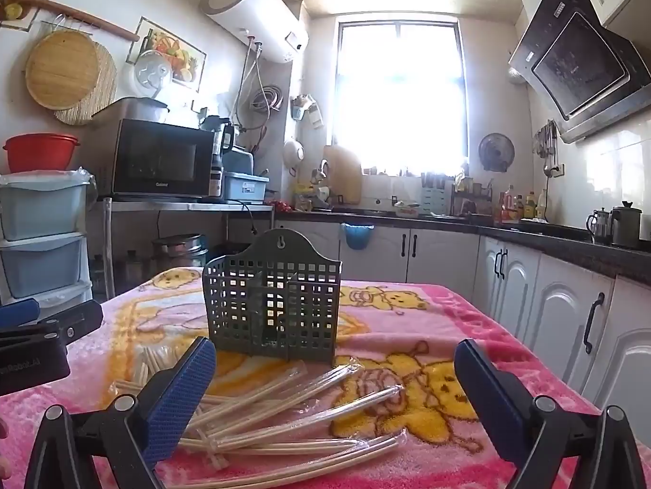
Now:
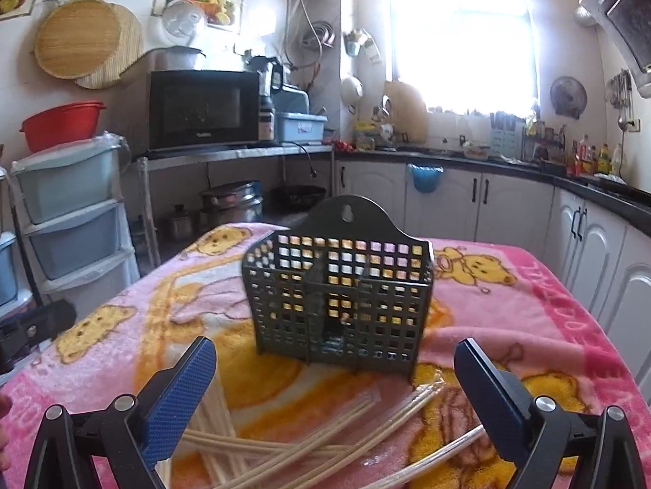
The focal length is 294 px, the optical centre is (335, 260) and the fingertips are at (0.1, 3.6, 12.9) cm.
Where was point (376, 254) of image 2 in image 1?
[302, 273]
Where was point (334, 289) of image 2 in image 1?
[270, 301]
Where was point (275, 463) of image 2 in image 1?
[226, 407]
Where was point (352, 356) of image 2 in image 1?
[284, 348]
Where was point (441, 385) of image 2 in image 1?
[356, 367]
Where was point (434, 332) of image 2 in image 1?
[351, 337]
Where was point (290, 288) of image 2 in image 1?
[237, 302]
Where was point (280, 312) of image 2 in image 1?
[229, 322]
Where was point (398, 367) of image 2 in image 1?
[321, 357]
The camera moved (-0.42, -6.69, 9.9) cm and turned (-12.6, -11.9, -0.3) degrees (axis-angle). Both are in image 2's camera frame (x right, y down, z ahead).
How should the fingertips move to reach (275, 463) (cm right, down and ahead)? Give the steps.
In image 1: (226, 407)
Lens distortion: too large to triangulate
Estimated depth: about 17.2 cm
Right of the camera: about -4.4 cm
Down from the camera: about 14.8 cm
Offset = (right, down, depth) - fingertips = (-4.4, 14.8, 17.2) - (0.1, 3.6, 12.9) = (-4.5, 11.2, 4.3) cm
Is that point where the fingertips would close? no
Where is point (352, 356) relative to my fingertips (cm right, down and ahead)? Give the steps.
In image 1: (284, 348)
Lens distortion: small
With the camera's turn undone = (284, 348) rotated by (12.6, 11.9, 0.3) degrees = (346, 280)
Parallax in y = 280 - 356 = -76 px
Pixels from centre = 280 - 260 = 20 px
Depth = (focal length * move down - pixels from centre * move ahead) / parallax = (294 * (-6.69) - 20 * 9.9) / (-76) = (-1966.86 - 198) / (-76) = -2164.86 / (-76) = 28.5 cm
Right of the camera: about 1.7 cm
Down from the camera: about 9.8 cm
Offset = (right, down, depth) - fingertips = (1.7, 9.8, 28.5) - (0.1, 3.6, 12.9) = (1.6, 6.2, 15.6) cm
Is that point where the fingertips would close? no
